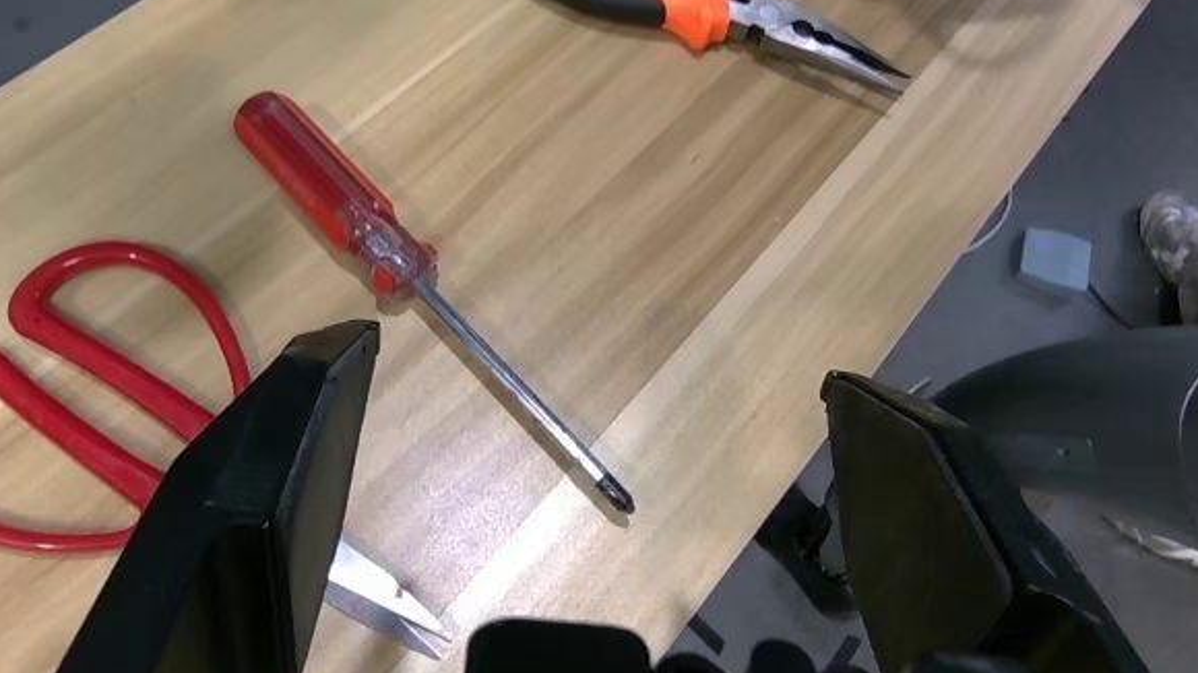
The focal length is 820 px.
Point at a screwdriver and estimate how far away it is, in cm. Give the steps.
Location: (354, 215)
Endpoints: (245, 103), (632, 509)
Apparent span = √((632 - 245)² + (509 - 103)²) = 561 px
Physical span ≈ 17.9 cm
Distance = focal length · physical span / apparent span = 820 · 17.9 / 561 = 26.2 cm
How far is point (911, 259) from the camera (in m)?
0.266
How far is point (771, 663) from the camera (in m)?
0.064
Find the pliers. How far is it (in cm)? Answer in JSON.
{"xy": [719, 9], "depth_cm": 30.6}
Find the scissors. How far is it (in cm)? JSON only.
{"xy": [366, 593], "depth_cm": 22.0}
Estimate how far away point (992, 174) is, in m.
0.282
